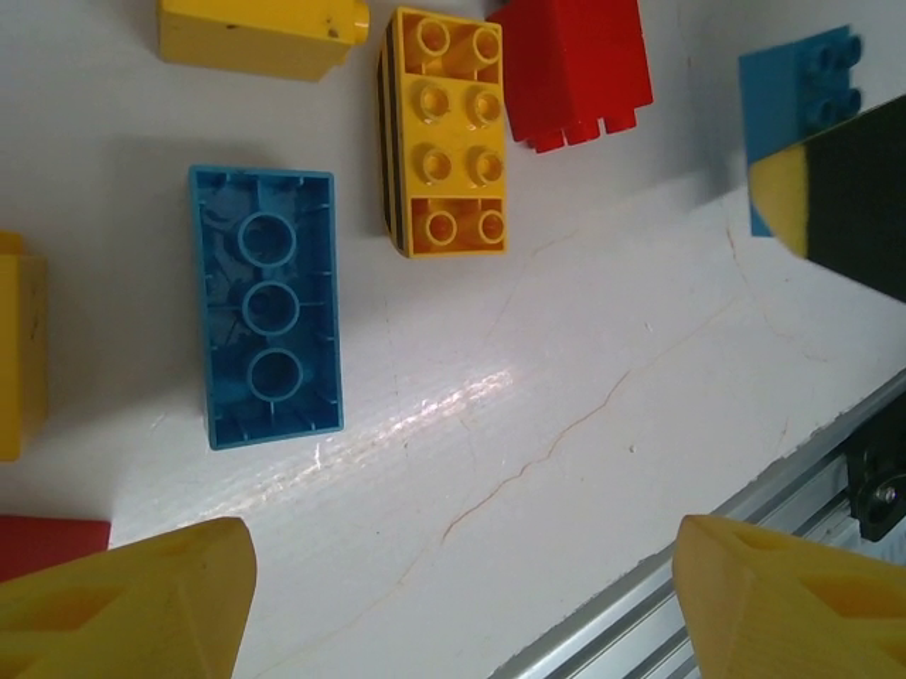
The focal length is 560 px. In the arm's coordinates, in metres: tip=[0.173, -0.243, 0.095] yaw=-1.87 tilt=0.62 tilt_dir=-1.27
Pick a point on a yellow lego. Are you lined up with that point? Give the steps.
Yellow lego: pixel (446, 135)
Where the gripper would land if it went straight down: (322, 432)
Error right in the image ≈ 0.031 m
Error up in the image ≈ 0.083 m
Image right, in the arm's axes = (cos(yaw), sin(yaw)) = (cos(-1.87), sin(-1.87)) = (-0.295, -0.956)
Image up, in the arm's axes = (-sin(yaw), cos(yaw)) = (0.956, -0.295)
Move = error right · image right + error up · image up = 0.031 · (-0.295, -0.956) + 0.083 · (0.956, -0.295) = (0.070, -0.054) m
New position = tip + move = (0.173, -0.243) + (0.070, -0.054) = (0.243, -0.297) m
Length of the move = √(0.070² + (-0.054)²) = 0.088 m
Lined up (within 0.02 m)? 0.088 ≥ 0.02, so no
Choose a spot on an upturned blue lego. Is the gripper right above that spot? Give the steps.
Upturned blue lego: pixel (266, 304)
Where the gripper would land if it went straight down: (322, 432)
Error right in the image ≈ -0.018 m
Error up in the image ≈ 0.039 m
Image right, in the arm's axes = (cos(yaw), sin(yaw)) = (cos(-1.87), sin(-1.87)) = (-0.295, -0.956)
Image up, in the arm's axes = (-sin(yaw), cos(yaw)) = (0.956, -0.295)
Move = error right · image right + error up · image up = -0.018 · (-0.295, -0.956) + 0.039 · (0.956, -0.295) = (0.043, 0.006) m
New position = tip + move = (0.173, -0.243) + (0.043, 0.006) = (0.216, -0.237) m
Length of the move = √(0.043² + 0.006²) = 0.043 m
Lined up (within 0.02 m)? 0.043 ≥ 0.02, so no
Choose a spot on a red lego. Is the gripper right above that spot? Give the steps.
Red lego: pixel (574, 64)
Where the gripper would land if it went straight down: (322, 432)
Error right in the image ≈ 0.065 m
Error up in the image ≈ 0.103 m
Image right, in the arm's axes = (cos(yaw), sin(yaw)) = (cos(-1.87), sin(-1.87)) = (-0.295, -0.956)
Image up, in the arm's axes = (-sin(yaw), cos(yaw)) = (0.956, -0.295)
Move = error right · image right + error up · image up = 0.065 · (-0.295, -0.956) + 0.103 · (0.956, -0.295) = (0.079, -0.093) m
New position = tip + move = (0.173, -0.243) + (0.079, -0.093) = (0.252, -0.336) m
Length of the move = √(0.079² + (-0.093)²) = 0.122 m
Lined up (within 0.02 m)? 0.122 ≥ 0.02, so no
